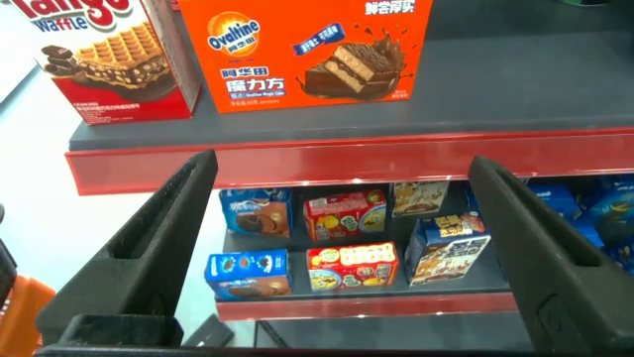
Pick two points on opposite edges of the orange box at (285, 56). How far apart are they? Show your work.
True size ≈ 16.3 cm
Endpoints: (198, 56), (419, 56)
Apparent size = 419 − 198 = 221 px
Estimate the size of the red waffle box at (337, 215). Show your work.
True size ≈ 14.3 cm
Endpoints: (305, 220), (385, 210)
Apparent size = √((385 − 305)² + (220 − 210)²) = 81 px
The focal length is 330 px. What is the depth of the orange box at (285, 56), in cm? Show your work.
Depth = focal length × true size ÷ apparent size = 330 × 16.3 ÷ 221 = 24.3 cm
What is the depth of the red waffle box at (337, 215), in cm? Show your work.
Depth = focal length × true size ÷ apparent size = 330 × 14.3 ÷ 81 = 58.3 cm
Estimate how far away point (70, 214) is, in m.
1.290
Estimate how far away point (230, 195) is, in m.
0.581
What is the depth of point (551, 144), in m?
0.261
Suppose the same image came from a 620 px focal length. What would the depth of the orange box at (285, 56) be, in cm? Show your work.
Depth = focal length × true size ÷ apparent size = 620 × 16.3 ÷ 221 = 45.7 cm
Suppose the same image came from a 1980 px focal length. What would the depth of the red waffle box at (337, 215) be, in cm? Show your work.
Depth = focal length × true size ÷ apparent size = 1980 × 14.3 ÷ 81 = 349.6 cm
